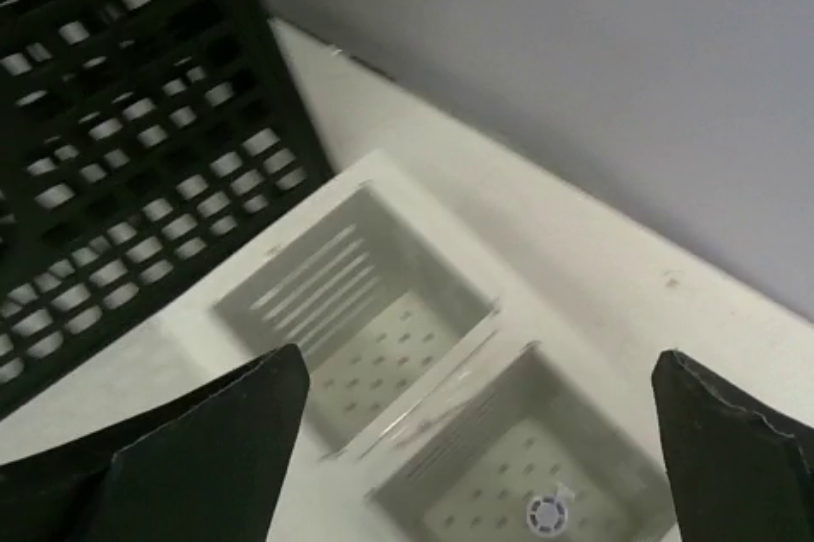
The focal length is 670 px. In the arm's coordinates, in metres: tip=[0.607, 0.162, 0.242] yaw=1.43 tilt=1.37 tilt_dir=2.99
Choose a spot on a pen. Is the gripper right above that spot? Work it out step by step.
Pen: at (549, 513)
Spot straight below the gripper: (489, 517)
Gap right in the picture: about 0.029 m
Gap up in the picture: about 0.002 m
Picture right, in the arm's axes = (cos(yaw), sin(yaw)) = (cos(1.43), sin(1.43)) = (0.140, 0.990)
Picture up, in the arm's axes = (-sin(yaw), cos(yaw)) = (-0.990, 0.140)
Move = gap right * picture right + gap up * picture up = 0.029 * (0.140, 0.990) + 0.002 * (-0.990, 0.140) = (0.002, 0.029) m
Goal = tip + move = (0.607, 0.162) + (0.002, 0.029) = (0.609, 0.191) m
Distance to move = sqrt(0.002^2 + 0.029^2) = 0.029 m
Lined up (within 0.02 m)? 0.029 >= 0.02, so no
